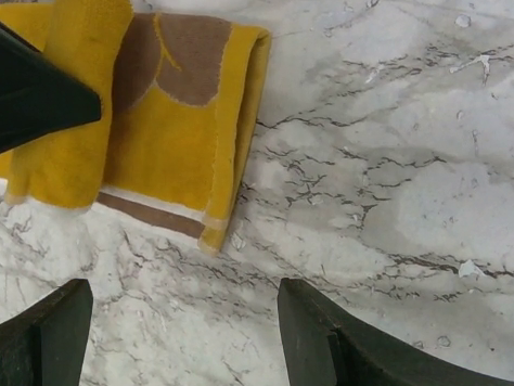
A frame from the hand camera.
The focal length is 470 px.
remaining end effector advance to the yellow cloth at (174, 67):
0.164 m
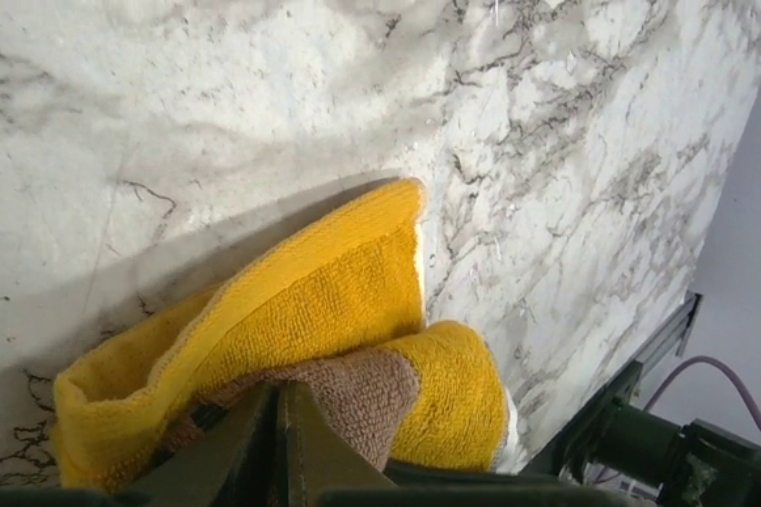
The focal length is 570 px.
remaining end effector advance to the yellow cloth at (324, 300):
0.025 m
